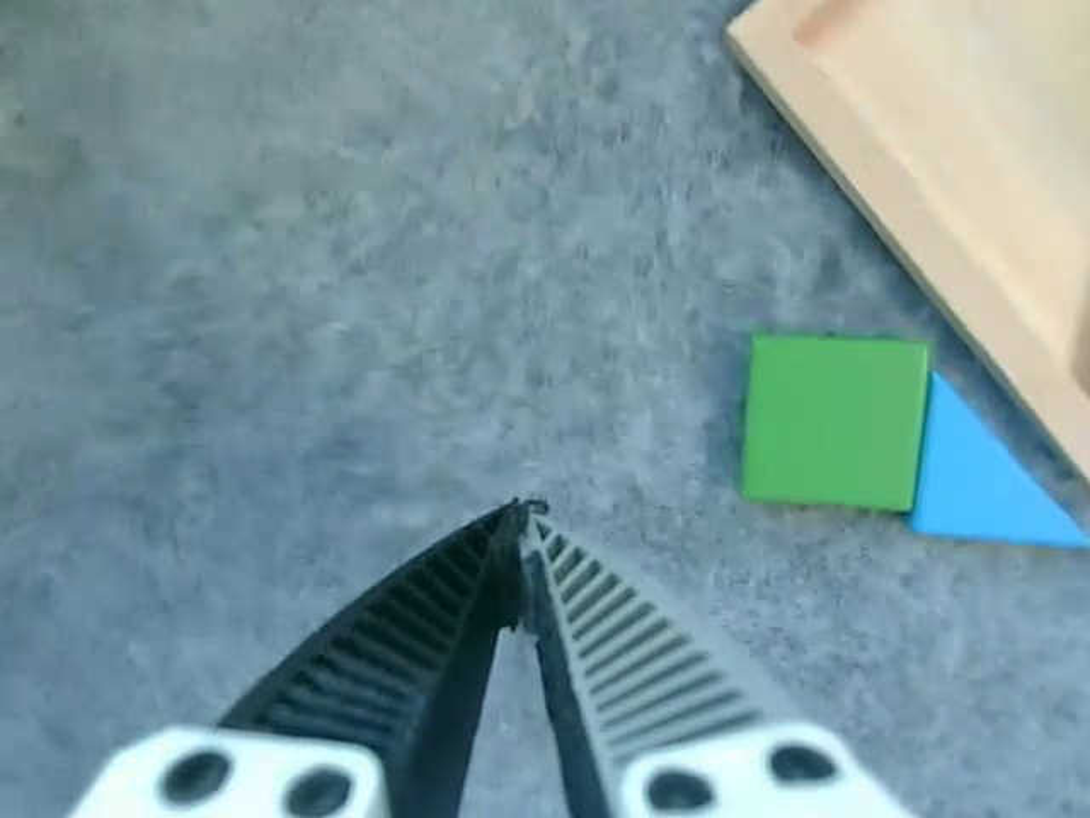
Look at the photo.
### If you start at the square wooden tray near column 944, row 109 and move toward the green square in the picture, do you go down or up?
down

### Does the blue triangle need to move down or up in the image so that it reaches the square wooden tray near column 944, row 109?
up

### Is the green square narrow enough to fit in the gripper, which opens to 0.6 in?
no

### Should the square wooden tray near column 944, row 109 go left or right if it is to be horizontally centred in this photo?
left

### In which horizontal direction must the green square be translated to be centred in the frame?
left

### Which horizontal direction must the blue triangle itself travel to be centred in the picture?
left

